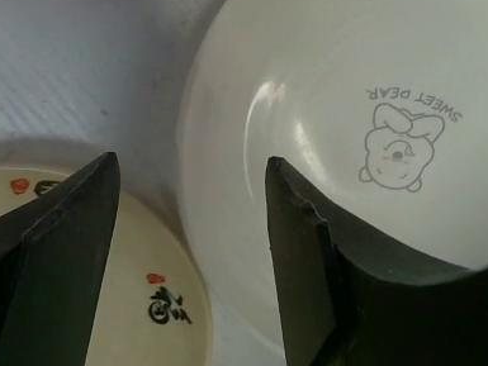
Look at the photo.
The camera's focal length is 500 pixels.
the cream plate seen at x=418, y=51 lateral displacement: 0.09 metres to the right
